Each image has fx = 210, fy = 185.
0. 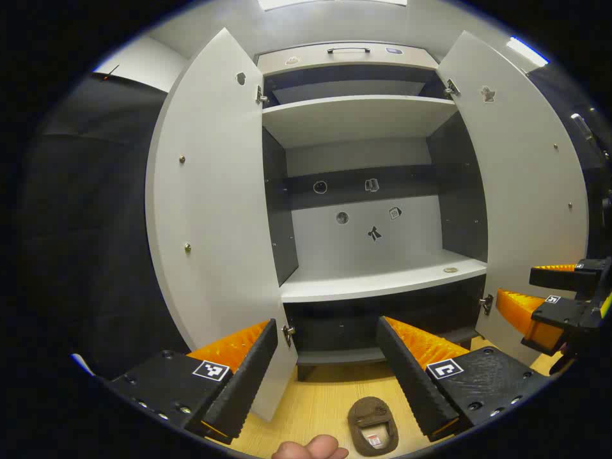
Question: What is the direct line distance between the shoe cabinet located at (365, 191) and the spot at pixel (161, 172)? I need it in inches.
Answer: 21.5

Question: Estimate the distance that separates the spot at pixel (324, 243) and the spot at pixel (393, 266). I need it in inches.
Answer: 9.0

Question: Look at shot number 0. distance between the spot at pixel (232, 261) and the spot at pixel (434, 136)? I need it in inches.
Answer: 25.3

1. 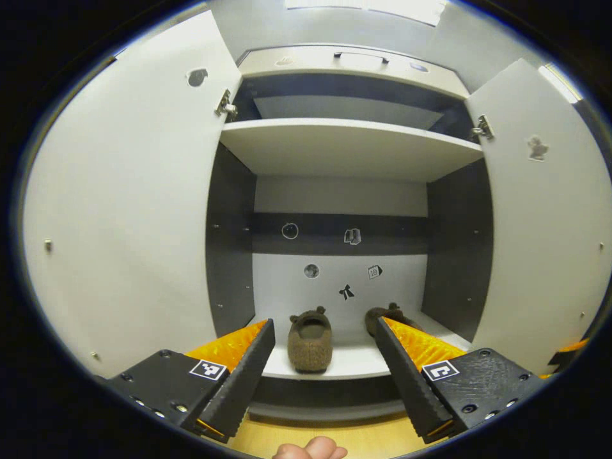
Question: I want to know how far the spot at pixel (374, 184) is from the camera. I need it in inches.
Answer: 19.7

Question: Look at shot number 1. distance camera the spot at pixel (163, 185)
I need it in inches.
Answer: 6.6

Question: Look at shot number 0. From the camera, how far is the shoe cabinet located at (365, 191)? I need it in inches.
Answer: 23.0

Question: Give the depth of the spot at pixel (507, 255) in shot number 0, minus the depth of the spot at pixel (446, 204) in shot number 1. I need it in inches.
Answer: -6.6

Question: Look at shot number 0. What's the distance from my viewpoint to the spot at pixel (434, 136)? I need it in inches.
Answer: 18.6

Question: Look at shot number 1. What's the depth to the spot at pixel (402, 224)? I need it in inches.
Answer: 19.0

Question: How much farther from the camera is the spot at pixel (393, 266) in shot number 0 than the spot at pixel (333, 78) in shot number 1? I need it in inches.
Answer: 6.2

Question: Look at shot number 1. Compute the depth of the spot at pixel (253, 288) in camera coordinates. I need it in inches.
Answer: 19.4

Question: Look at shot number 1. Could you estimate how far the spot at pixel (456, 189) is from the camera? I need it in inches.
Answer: 13.9

